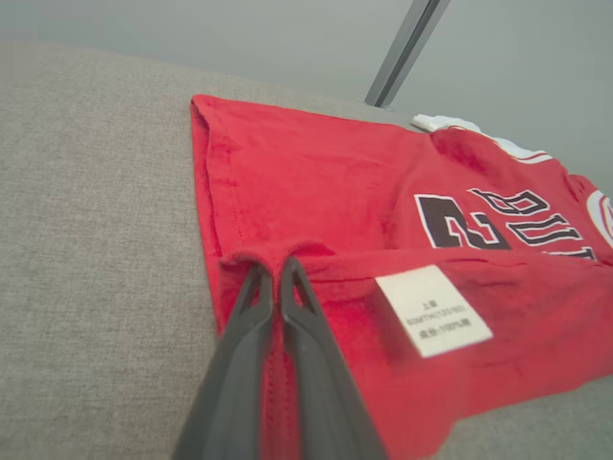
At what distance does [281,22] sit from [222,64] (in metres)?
0.125

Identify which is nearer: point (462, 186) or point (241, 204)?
point (241, 204)

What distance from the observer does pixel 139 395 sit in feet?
0.353

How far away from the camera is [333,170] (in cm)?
22.8

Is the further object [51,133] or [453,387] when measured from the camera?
[51,133]

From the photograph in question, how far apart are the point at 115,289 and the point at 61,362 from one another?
3.4 cm

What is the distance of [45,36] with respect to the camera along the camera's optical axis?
47.1cm

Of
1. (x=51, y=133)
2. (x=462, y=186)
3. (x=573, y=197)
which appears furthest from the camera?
(x=573, y=197)

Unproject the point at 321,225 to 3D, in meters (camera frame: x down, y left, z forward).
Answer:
(-0.002, -0.009, 0.185)

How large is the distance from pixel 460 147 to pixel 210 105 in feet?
0.734

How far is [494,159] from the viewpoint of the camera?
296mm

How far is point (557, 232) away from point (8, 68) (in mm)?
438

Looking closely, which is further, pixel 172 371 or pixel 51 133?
pixel 51 133

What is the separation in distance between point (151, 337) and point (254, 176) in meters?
0.113

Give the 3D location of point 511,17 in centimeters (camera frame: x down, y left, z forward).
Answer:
(-38.3, -36.9, 58.7)

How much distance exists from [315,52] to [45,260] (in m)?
0.574

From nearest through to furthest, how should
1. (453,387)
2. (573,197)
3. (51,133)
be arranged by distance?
(453,387) → (51,133) → (573,197)

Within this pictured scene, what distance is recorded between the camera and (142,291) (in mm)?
131

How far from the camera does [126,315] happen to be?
0.403 feet

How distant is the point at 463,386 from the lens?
0.147 meters

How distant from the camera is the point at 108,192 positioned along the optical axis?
15.9 centimetres

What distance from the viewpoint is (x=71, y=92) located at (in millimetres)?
210

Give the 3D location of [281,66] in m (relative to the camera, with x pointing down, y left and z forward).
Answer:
(-0.300, 0.047, 0.583)
